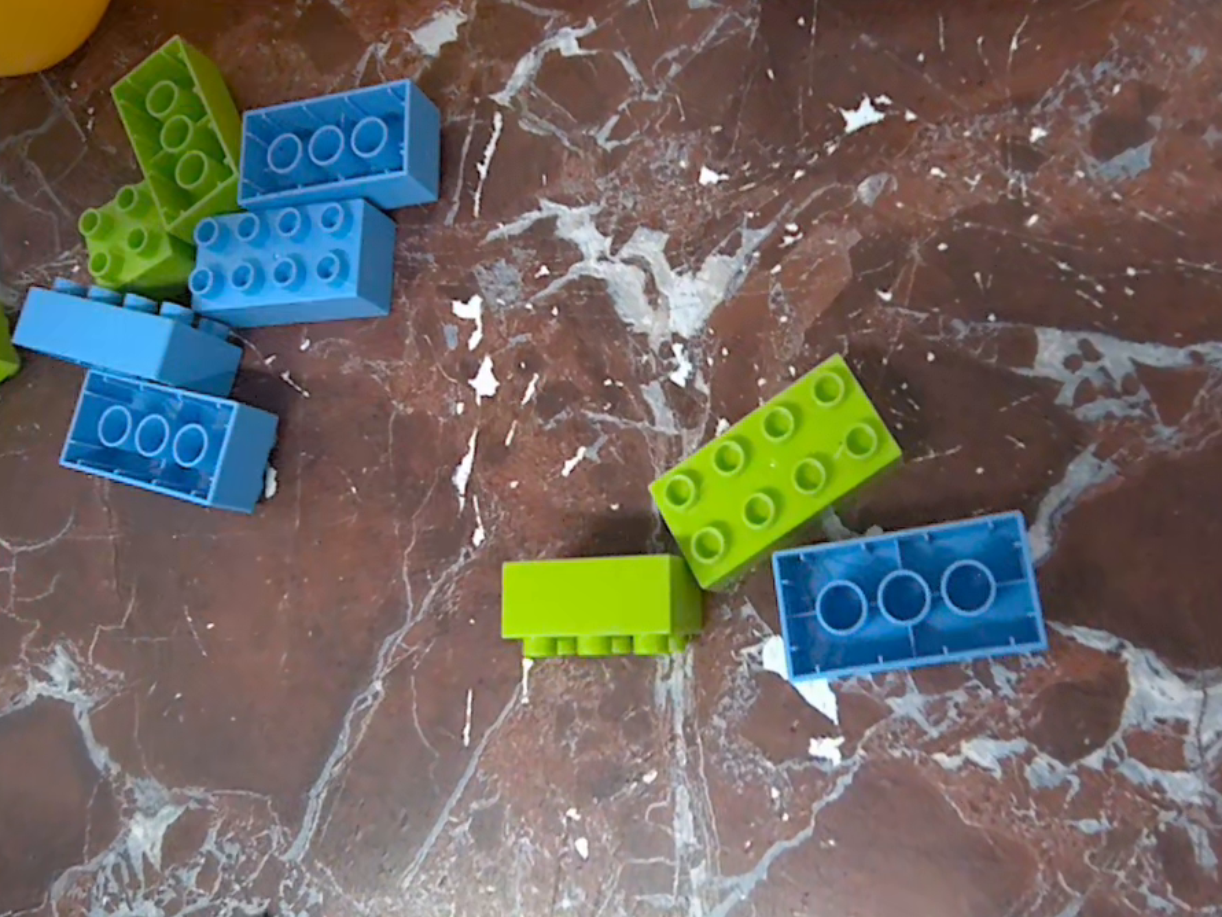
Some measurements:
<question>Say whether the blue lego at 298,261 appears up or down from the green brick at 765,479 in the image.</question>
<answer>up</answer>
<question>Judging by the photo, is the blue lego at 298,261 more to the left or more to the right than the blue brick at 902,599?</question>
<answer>left</answer>
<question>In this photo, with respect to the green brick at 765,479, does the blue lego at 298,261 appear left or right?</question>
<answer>left</answer>
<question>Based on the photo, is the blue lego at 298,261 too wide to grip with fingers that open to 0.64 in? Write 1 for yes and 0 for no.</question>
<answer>1</answer>
